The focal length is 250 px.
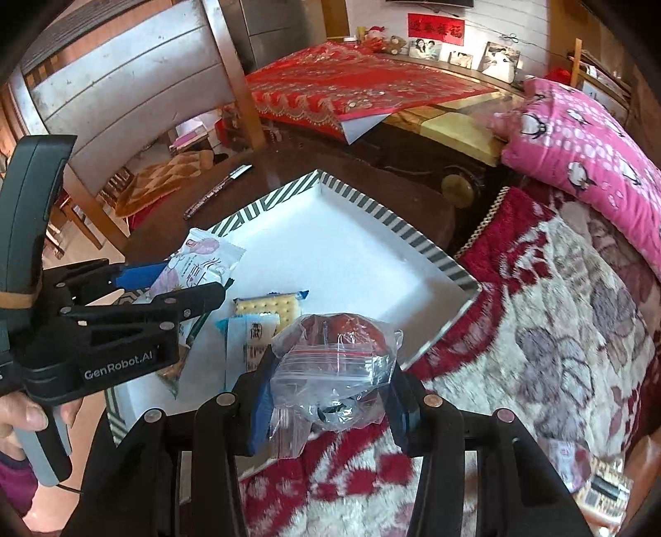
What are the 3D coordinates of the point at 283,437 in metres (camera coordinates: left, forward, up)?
(0.023, 0.116, -0.081)

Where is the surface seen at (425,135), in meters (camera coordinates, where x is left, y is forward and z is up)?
(-0.192, 0.403, 0.289)

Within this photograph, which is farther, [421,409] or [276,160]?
[276,160]

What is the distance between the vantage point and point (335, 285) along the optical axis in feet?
0.75

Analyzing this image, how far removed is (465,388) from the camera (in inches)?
6.77

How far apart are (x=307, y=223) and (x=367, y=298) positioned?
0.380 feet

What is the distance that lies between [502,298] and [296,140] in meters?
0.78

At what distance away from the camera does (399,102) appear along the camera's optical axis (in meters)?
0.45

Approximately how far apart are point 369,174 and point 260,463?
13.67 inches

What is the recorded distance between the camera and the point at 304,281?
236 millimetres

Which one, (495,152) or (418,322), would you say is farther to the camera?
(495,152)

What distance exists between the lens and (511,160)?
282 millimetres

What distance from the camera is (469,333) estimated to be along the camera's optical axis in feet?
0.64

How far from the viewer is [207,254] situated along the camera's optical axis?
0.547 feet

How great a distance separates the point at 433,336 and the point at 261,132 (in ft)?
1.47

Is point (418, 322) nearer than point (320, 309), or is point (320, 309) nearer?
point (418, 322)

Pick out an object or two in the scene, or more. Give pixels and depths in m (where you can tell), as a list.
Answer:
- clear zip bag (335, 359)
- cracker pack (267, 308): 0.204 m

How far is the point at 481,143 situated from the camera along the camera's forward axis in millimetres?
343
